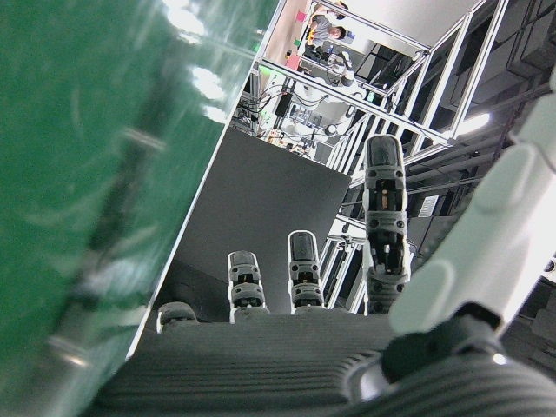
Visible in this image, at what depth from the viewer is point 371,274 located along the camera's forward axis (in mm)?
185

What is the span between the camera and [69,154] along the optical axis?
61 millimetres

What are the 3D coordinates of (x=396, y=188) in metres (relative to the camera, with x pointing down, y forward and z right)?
(-0.010, 0.174, 0.051)

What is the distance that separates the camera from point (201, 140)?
0.173 meters

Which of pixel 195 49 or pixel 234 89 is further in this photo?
pixel 234 89

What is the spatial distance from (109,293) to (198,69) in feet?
0.232

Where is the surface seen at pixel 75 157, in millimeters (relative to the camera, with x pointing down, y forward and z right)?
(-8, 63, -32)

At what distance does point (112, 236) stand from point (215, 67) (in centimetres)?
7.0

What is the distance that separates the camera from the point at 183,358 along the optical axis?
8.1 cm

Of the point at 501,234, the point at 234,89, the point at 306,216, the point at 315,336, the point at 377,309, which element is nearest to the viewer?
the point at 501,234

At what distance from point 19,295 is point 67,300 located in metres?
0.023

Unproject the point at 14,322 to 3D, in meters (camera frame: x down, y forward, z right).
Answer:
(0.018, 0.065, -0.043)

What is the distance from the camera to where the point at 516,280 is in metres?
0.064

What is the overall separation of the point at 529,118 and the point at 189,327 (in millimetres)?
83

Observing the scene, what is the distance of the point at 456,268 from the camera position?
0.218ft

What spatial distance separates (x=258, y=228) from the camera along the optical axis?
1.938 ft

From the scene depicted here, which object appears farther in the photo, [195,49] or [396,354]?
[195,49]

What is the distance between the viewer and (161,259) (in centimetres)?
20.8

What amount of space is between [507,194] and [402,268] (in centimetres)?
12.2

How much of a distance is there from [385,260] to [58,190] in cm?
14.9

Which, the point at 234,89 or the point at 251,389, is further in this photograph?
the point at 234,89

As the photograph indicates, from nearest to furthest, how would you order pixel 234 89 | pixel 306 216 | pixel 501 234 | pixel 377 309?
pixel 501 234 < pixel 377 309 < pixel 234 89 < pixel 306 216

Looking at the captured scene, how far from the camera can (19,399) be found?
80mm
